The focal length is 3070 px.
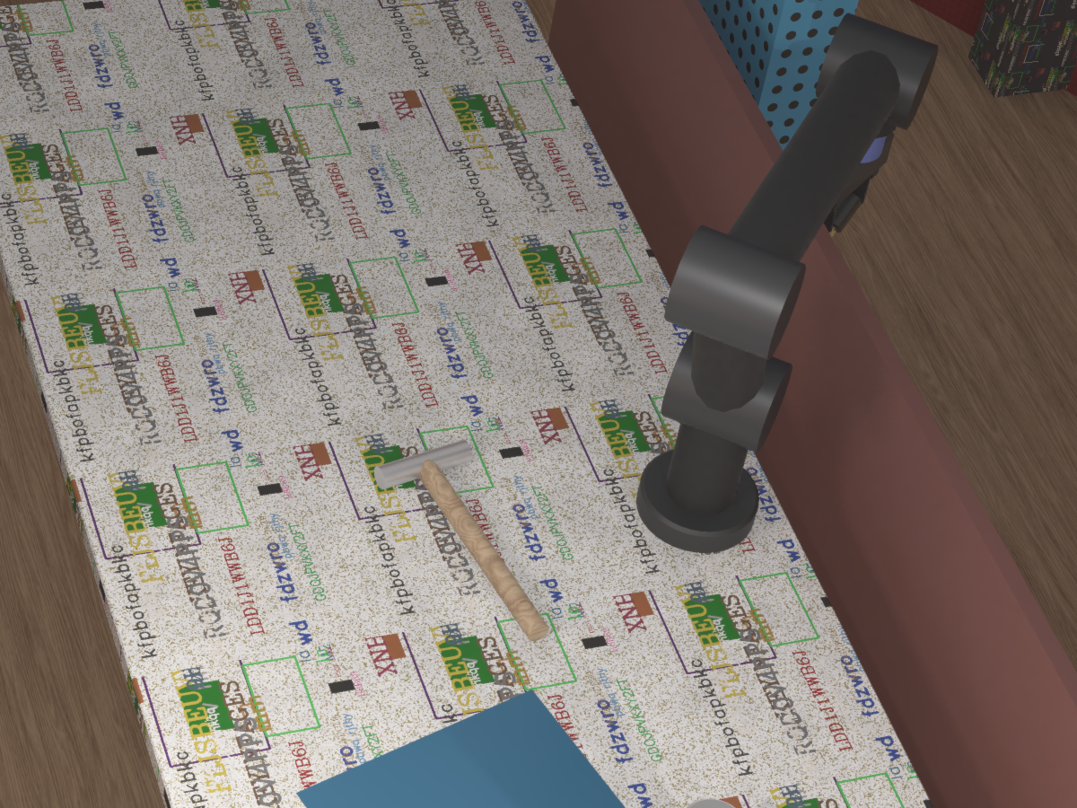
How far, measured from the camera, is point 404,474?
338.8 centimetres

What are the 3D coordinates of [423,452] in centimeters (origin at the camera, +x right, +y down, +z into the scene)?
(-12.8, 5.3, 341.7)

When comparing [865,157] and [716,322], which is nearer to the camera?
[716,322]

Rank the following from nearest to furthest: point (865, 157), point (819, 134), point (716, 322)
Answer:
point (716, 322) < point (819, 134) < point (865, 157)

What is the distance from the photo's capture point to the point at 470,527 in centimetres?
334.1

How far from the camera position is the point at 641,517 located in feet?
11.200

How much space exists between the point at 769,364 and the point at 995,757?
0.481m

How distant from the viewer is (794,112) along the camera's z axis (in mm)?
3877

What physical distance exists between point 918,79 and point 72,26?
3.603 ft

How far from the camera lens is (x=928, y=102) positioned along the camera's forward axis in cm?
527.2

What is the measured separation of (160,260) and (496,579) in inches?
24.12

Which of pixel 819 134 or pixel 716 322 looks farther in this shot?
pixel 819 134

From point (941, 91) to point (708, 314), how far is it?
2372mm

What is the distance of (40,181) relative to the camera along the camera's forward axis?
12.019ft

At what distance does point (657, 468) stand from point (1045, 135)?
203.9cm

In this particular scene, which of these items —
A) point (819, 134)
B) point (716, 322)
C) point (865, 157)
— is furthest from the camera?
point (865, 157)

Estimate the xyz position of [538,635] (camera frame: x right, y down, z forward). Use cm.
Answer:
(0.0, 24.6, 326.8)

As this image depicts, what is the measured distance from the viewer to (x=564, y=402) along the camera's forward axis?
353.0cm

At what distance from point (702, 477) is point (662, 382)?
254 mm

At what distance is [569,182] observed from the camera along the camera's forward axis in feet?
12.460

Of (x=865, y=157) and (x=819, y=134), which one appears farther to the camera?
(x=865, y=157)

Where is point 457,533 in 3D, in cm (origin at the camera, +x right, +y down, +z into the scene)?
(-8.9, 14.2, 335.4)

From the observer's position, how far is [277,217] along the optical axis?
144.83 inches
